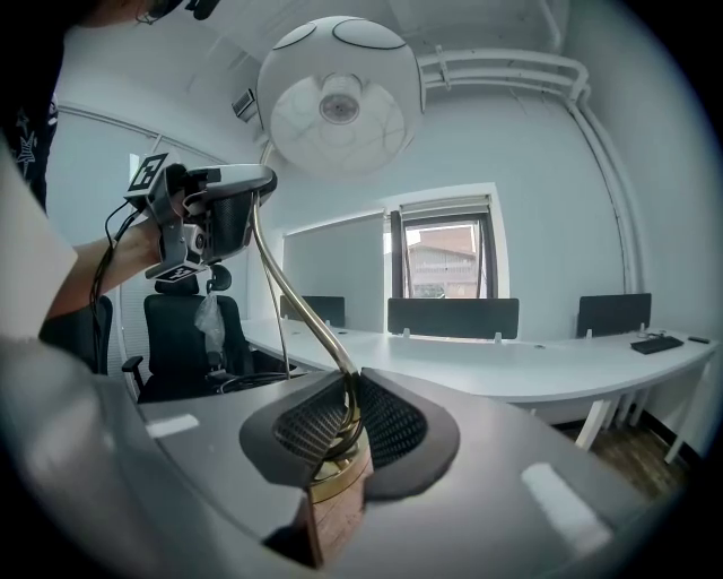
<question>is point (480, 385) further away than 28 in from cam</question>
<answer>no</answer>
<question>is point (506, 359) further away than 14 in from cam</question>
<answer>yes</answer>
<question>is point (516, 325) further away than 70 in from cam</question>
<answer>no</answer>
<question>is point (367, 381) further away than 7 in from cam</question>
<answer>no</answer>
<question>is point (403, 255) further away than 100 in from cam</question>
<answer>no</answer>
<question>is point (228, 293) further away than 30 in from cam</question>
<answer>yes</answer>
